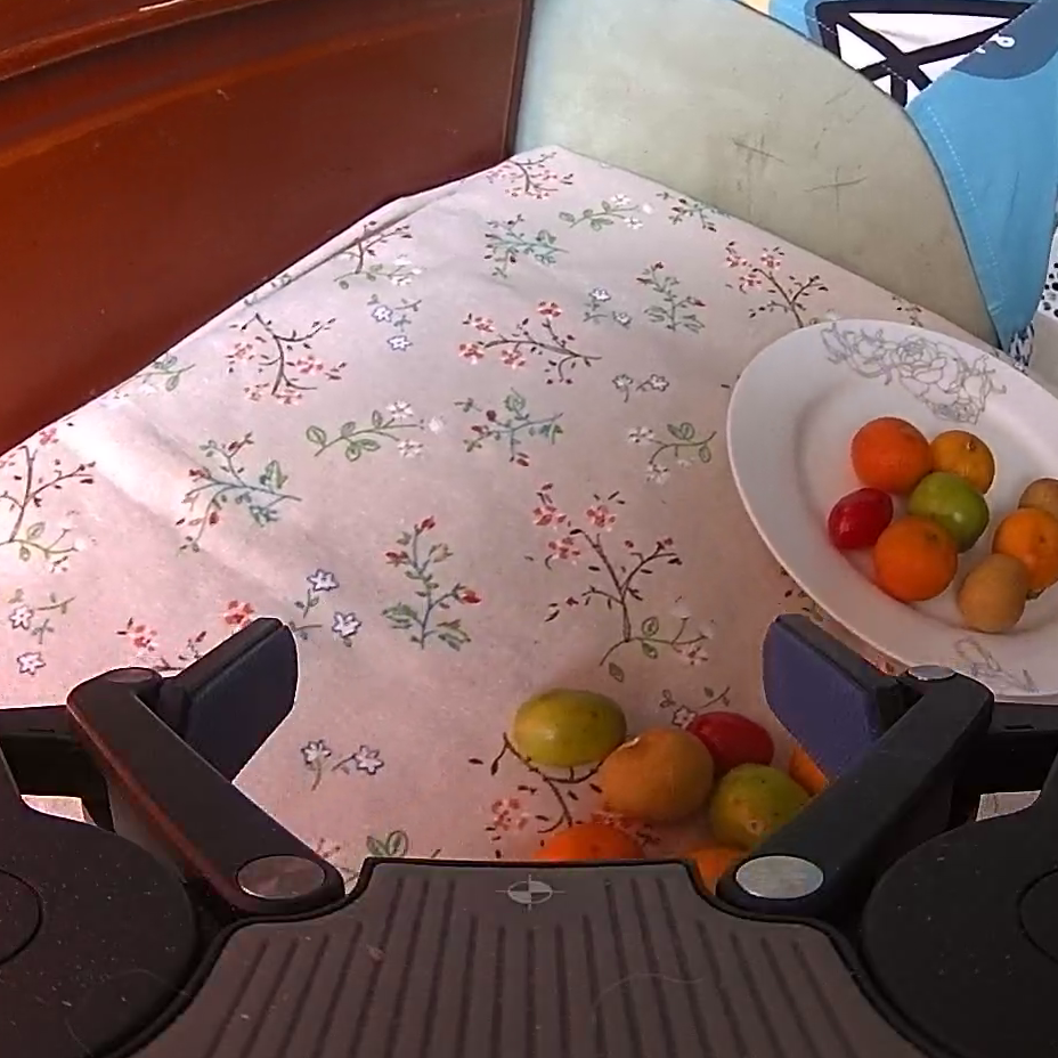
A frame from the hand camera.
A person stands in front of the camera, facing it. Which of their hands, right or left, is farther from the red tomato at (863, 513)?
Right.

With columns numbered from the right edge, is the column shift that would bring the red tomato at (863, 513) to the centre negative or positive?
Positive.

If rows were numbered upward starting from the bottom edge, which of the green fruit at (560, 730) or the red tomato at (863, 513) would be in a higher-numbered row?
The red tomato.

